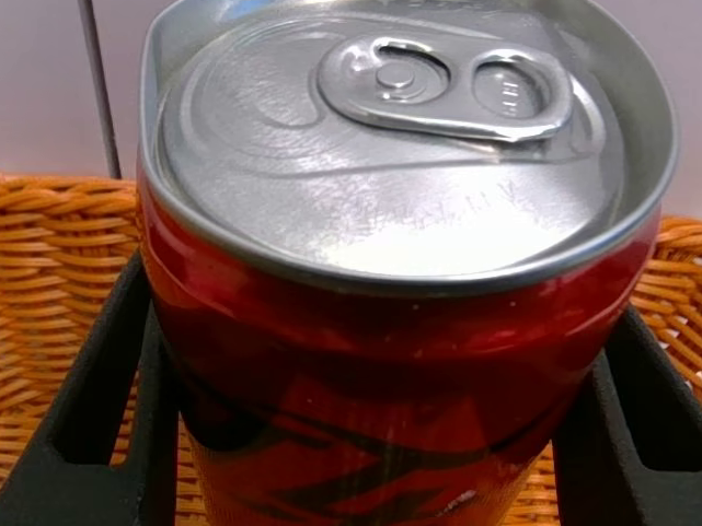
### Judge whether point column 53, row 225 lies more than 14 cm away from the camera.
Yes

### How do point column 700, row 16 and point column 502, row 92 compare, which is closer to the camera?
Point column 502, row 92

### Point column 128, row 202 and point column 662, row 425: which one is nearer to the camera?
Point column 662, row 425

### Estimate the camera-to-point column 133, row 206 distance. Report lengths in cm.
21.7 cm

